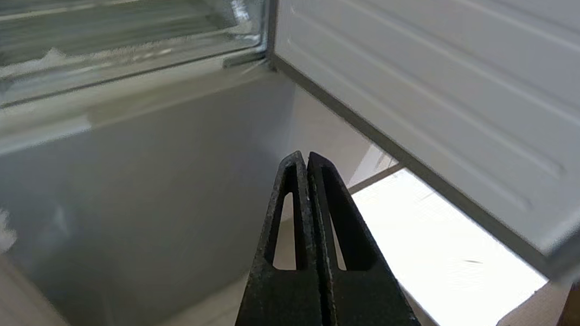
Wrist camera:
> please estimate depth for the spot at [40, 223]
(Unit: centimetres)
57.5
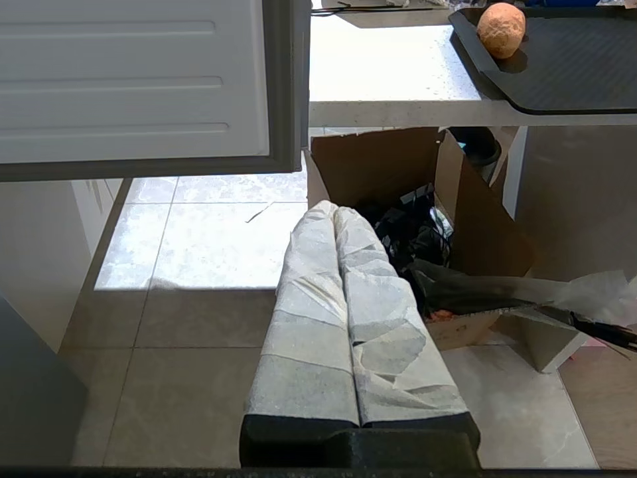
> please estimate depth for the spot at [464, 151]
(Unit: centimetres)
118.4
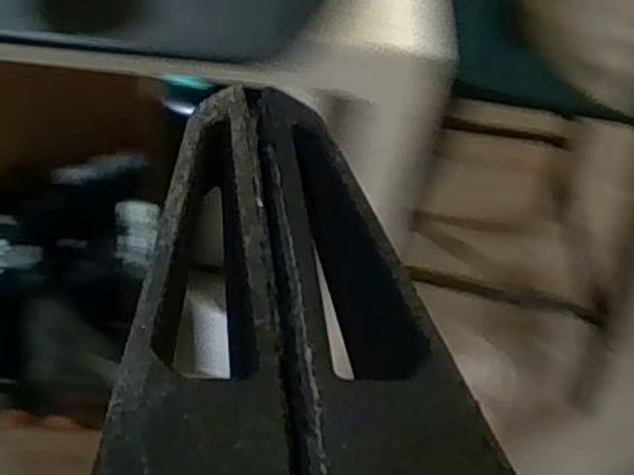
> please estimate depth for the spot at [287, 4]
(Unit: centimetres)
52.0
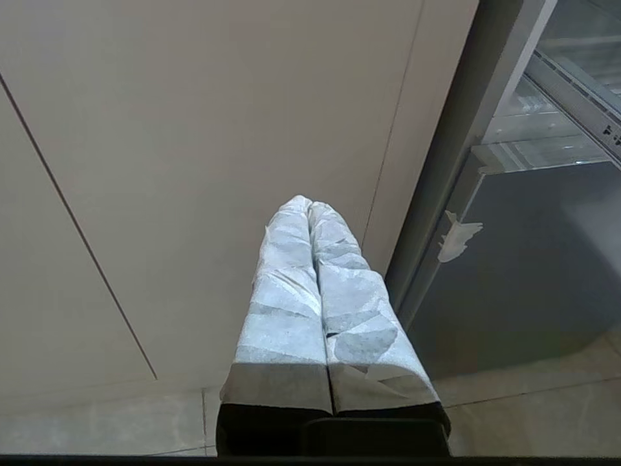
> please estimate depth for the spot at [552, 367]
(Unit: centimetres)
121.3
